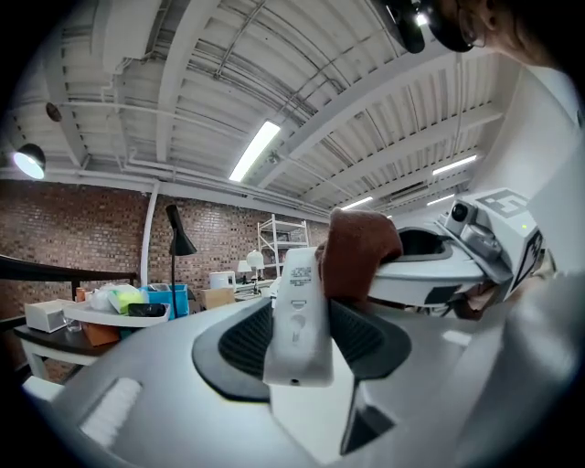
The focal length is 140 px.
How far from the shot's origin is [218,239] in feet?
7.998

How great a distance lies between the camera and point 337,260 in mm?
84

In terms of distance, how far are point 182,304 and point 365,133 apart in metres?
3.175

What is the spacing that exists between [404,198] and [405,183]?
0.984 m

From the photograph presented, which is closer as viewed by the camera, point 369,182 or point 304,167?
point 304,167

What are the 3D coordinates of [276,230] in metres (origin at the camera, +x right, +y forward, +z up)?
(-0.468, 3.271, -0.011)

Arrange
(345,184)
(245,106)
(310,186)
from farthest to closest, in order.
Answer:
(310,186) → (345,184) → (245,106)

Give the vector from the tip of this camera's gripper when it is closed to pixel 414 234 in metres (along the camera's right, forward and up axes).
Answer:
(0.108, 0.001, 0.049)

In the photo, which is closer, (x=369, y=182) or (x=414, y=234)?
(x=414, y=234)

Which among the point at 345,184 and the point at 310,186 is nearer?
the point at 345,184

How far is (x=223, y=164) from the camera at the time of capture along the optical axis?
2.376 metres

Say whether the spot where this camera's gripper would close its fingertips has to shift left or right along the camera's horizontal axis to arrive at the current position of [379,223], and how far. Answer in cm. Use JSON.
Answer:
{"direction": "right", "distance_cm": 4.7}

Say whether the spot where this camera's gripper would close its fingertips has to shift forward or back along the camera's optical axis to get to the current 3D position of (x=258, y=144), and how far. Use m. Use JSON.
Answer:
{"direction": "forward", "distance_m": 1.355}

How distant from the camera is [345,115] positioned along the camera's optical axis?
4.732 ft

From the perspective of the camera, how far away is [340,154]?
257.4 cm

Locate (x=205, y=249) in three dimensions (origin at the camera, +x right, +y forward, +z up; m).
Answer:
(-1.644, 2.229, -0.357)

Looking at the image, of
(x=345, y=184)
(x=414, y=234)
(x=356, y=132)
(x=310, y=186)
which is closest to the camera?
(x=414, y=234)

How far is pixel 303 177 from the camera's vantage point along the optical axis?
320.5 cm

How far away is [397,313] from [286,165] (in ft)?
8.146

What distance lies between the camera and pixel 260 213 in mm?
3236

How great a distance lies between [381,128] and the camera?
6.161ft

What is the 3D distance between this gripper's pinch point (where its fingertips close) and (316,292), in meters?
0.014

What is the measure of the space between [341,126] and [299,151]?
2.807ft

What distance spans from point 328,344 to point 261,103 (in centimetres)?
227.8

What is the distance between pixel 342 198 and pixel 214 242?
398.3 cm

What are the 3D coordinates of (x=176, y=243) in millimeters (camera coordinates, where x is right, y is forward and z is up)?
(-516, 489, -58)

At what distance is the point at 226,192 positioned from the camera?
9.136ft
